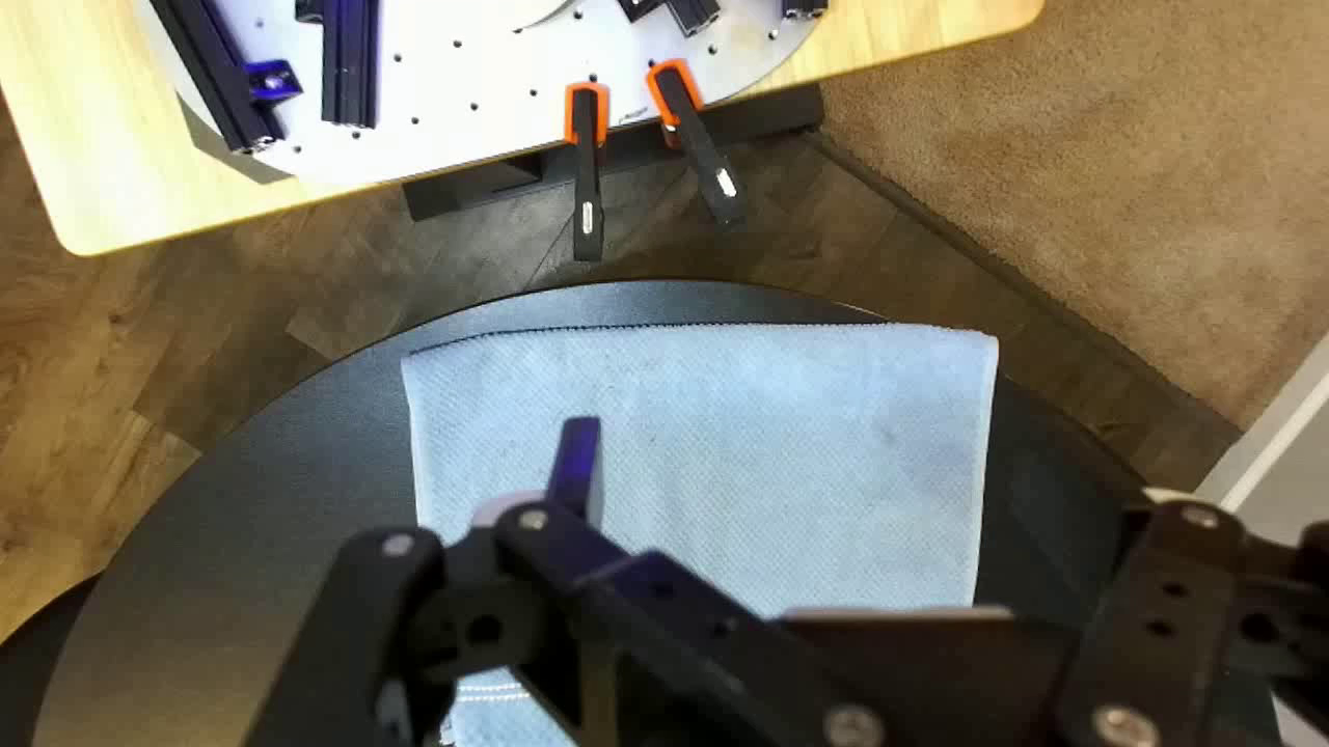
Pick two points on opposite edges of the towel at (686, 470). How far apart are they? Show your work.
True size ≈ 43.8 cm
Opposite edges: (414, 472), (982, 469)
Apparent size = √((982 - 414)² + (472 - 469)²) = 568 px
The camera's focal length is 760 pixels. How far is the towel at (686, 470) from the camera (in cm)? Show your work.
Depth = focal length · true size / apparent size = 760 · 43.8 / 568 = 58.6 cm
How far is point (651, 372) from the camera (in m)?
0.578
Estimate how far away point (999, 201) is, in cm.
143.5
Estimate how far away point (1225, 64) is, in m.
1.384
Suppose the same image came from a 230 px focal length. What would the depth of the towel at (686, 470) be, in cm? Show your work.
Depth = focal length · true size / apparent size = 230 · 43.8 / 568 = 17.7 cm
